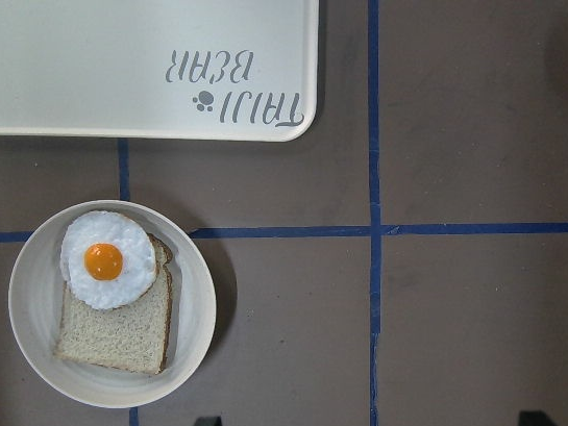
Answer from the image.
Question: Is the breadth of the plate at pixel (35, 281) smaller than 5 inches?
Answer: No

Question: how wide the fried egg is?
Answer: 3.5 inches

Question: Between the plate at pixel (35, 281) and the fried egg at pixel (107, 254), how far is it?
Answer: 3.4 inches

